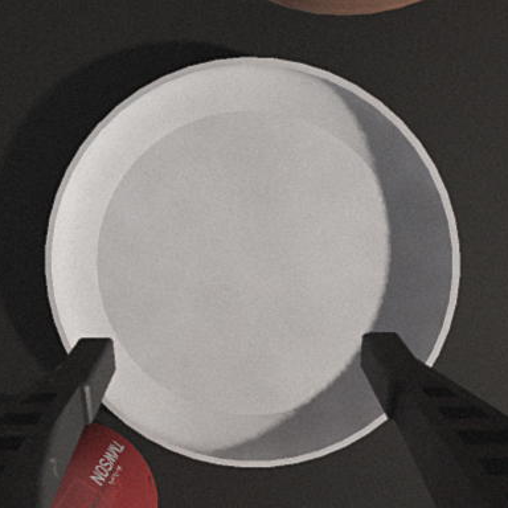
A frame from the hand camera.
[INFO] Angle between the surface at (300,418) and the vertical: 70 degrees
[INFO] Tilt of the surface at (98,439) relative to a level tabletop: 90 degrees
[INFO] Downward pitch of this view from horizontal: 83 degrees
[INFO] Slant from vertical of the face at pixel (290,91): 63 degrees
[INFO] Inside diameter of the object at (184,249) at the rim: 152 mm
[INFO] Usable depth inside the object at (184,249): 11 mm
